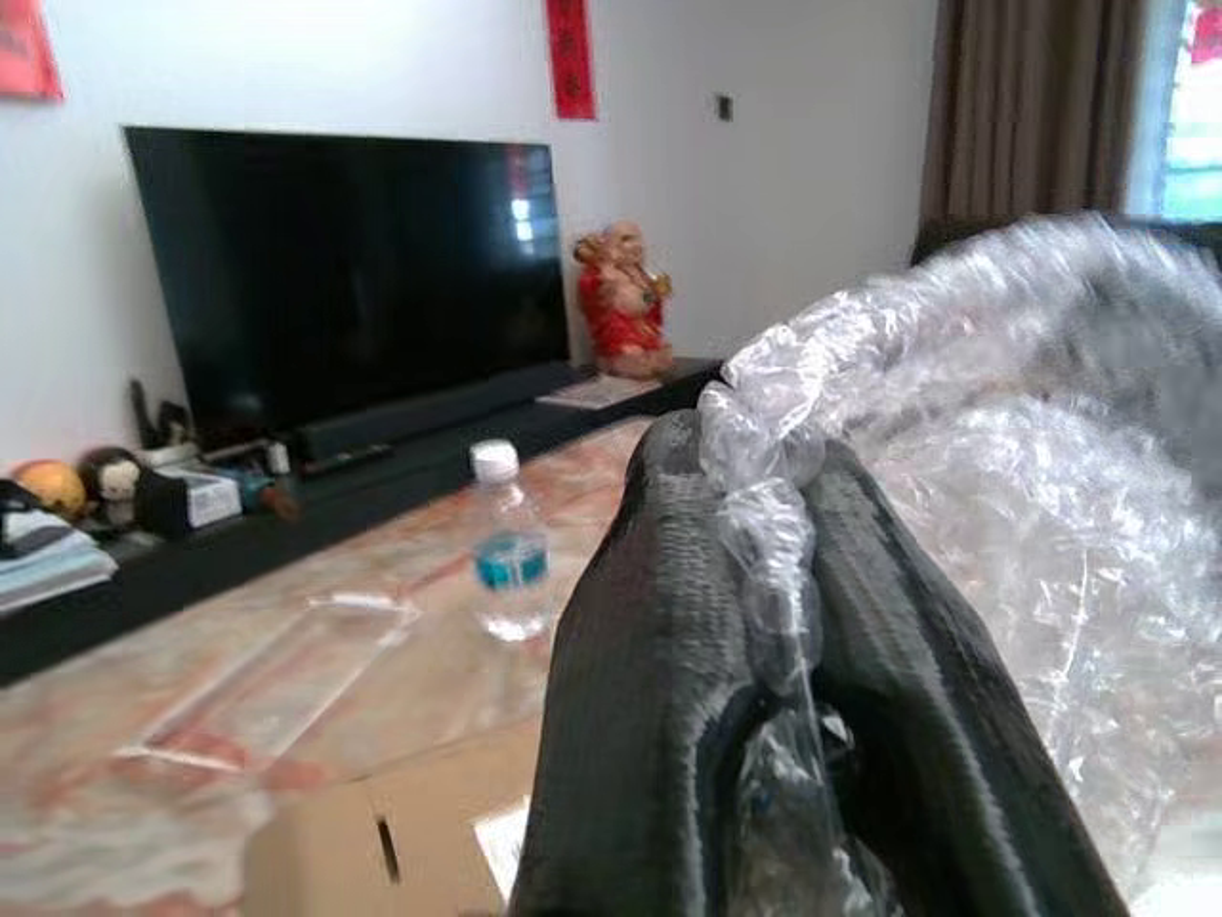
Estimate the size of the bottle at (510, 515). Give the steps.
Real size ≈ 13.8 cm
Opposite edges: (508, 441), (515, 640)
Size in pixels = √((515 - 508)² + (640 - 441)²) = 199 px
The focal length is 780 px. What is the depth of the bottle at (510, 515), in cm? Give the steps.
Depth = focal length · real size / size in pixels = 780 · 13.8 / 199 = 54.1 cm
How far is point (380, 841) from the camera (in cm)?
34.7
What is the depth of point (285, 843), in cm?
35.2
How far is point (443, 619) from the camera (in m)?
0.58
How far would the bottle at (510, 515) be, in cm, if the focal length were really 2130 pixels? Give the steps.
Depth = focal length · real size / size in pixels = 2130 · 13.8 / 199 = 147.7 cm
